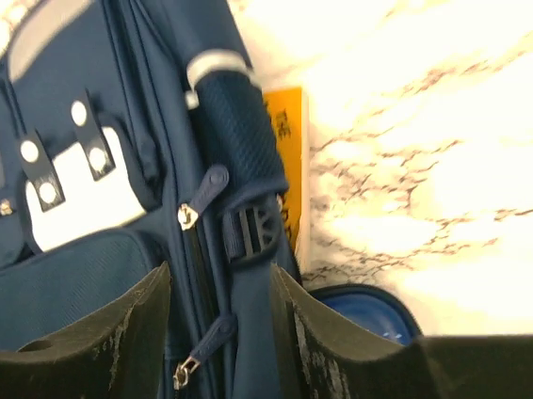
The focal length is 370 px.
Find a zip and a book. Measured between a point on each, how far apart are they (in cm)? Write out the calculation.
Zip: at (4, 209), depth ≈ 26.9 cm
Book: at (284, 103), depth ≈ 26.5 cm
Gap in the image plane ≈ 21.9 cm
Depth gap = 26.9 - 26.5 = 0.4 cm
Straight-line distance = √(gap in the image plane² + depth gap²) = √(21.9² + 0.4²) = 21.9 cm
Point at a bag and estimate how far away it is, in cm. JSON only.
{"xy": [109, 152], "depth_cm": 21.6}
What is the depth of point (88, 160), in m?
0.225
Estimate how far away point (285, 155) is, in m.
0.258
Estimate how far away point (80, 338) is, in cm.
8.0
